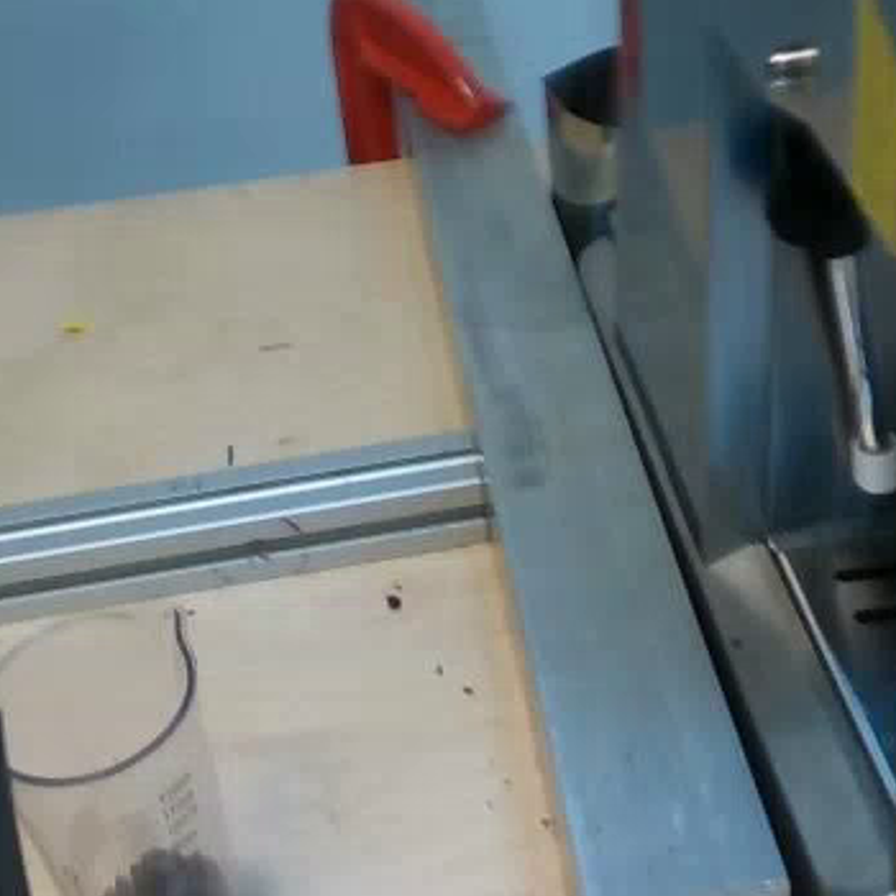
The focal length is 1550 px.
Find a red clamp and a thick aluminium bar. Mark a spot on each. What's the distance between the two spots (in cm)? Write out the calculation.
Red clamp: at (387, 44), depth ~ 69.5 cm
Thick aluminium bar: at (234, 526), depth ~ 52.8 cm
Gap across the image ~ 21.2 cm
Depth gap = 69.5 - 52.8 = 16.7 cm
Total distance = sqrt(gap across the image**2 + depth gap**2) = sqrt(21.2**2 + 16.7**2) = 27.0 cm
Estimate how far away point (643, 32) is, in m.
0.436
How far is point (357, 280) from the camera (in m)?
0.679
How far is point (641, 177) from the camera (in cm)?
47.0
